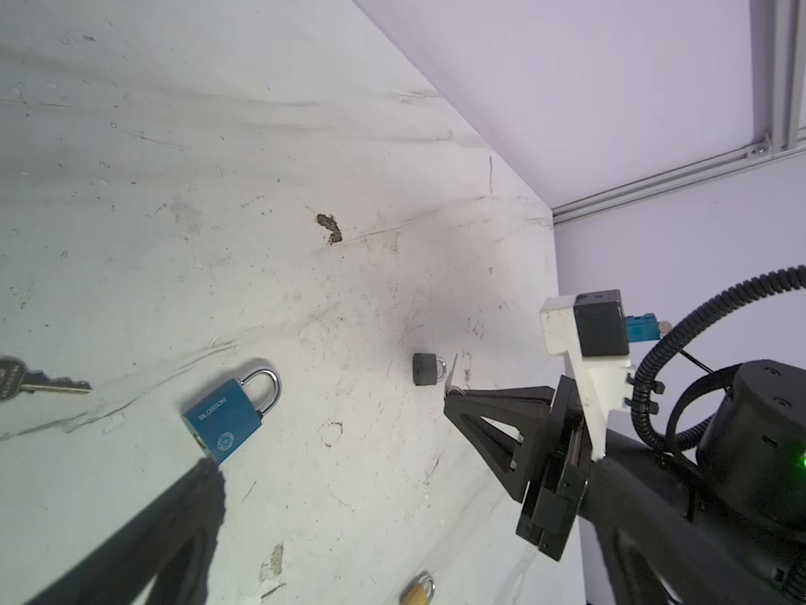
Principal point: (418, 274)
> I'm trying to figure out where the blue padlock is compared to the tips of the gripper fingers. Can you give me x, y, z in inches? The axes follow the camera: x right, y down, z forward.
(-4.7, 1.5, 5.6)
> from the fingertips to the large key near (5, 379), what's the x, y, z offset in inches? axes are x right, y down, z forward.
(-7.8, -0.1, 3.3)
